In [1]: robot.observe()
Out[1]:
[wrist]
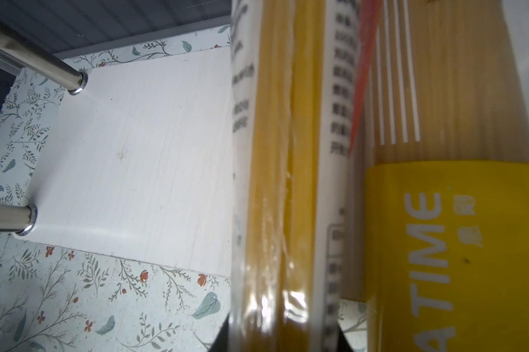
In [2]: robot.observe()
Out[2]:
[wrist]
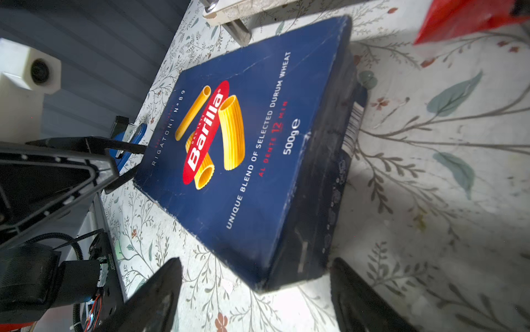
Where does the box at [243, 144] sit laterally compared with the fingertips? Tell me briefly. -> Approximately 0.6 cm to the left.
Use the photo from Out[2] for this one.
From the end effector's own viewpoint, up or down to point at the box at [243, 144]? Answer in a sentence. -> I'd say up.
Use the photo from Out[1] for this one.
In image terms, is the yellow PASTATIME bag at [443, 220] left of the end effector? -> No.
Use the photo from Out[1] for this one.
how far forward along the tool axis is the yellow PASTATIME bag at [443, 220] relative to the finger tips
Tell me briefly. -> About 1.5 cm.
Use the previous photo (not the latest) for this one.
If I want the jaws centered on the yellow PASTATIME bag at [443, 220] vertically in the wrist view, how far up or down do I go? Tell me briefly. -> Looks like 2.7 cm up.
